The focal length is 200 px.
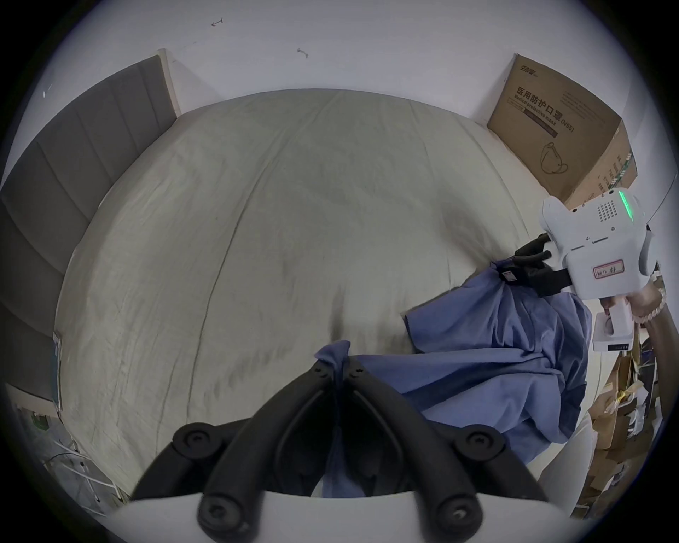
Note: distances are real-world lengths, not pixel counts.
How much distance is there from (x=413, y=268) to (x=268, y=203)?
19.9 centimetres

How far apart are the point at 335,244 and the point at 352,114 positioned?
0.44 m

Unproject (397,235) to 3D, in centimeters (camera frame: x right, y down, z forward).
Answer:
(7.0, -4.5, 23.6)

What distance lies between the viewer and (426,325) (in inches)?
7.23

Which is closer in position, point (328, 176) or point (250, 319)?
point (250, 319)

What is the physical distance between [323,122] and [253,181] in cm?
25.6

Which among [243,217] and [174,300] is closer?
[174,300]

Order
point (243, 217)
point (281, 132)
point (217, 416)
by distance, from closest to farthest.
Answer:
point (217, 416) → point (243, 217) → point (281, 132)

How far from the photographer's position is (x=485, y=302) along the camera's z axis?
19.8 cm

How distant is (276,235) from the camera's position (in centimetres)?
22.2

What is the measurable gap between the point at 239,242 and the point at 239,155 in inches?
8.32

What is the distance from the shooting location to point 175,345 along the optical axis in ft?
0.50

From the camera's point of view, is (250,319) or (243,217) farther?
(243,217)

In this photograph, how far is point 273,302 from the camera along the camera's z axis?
0.19 metres

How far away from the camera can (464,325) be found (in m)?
0.18

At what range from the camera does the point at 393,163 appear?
0.31 metres

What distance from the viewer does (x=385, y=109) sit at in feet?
1.54

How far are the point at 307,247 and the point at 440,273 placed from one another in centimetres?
15.6

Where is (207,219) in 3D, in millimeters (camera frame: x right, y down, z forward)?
(-178, -71, 227)

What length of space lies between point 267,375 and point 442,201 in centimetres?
32.7

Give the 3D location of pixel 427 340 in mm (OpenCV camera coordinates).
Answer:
(85, 66, 177)

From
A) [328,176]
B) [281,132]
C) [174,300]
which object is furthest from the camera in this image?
[281,132]

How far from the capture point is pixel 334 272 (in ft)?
0.68
